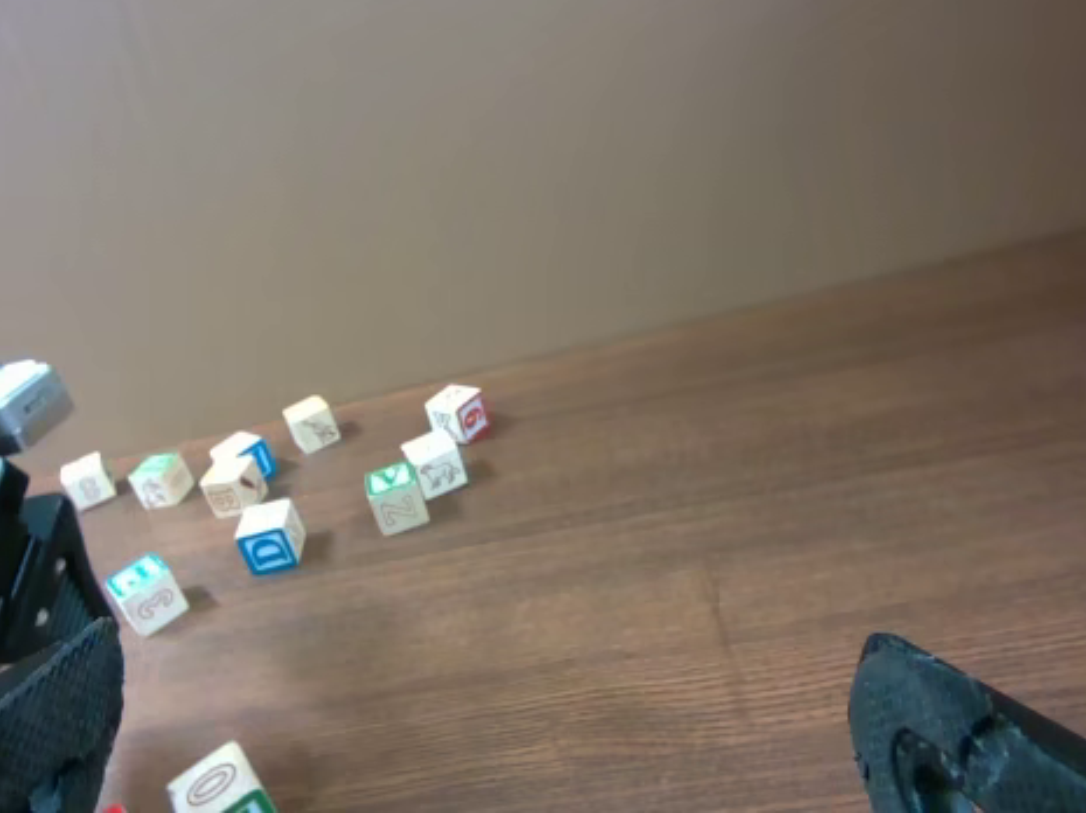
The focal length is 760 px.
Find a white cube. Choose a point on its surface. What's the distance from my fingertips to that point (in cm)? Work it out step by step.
Where the fingertips would meet: at (485, 669), depth: about 9.5 cm
White cube: at (145, 589), depth: about 42.3 cm
Forward = object depth - fingertip depth = 42.3 - 9.5 = 32.8 cm
Right of the fingertips: about -19.1 cm
Down from the fingertips: about 7.7 cm
Straight-line distance = sqrt(forward^2 + right^2 + down^2) = sqrt(32.8^2 + (-19.1)^2 + 7.7^2) = 38.7 cm
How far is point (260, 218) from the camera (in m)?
0.585
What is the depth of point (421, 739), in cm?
31.6
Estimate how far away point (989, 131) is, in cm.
55.8
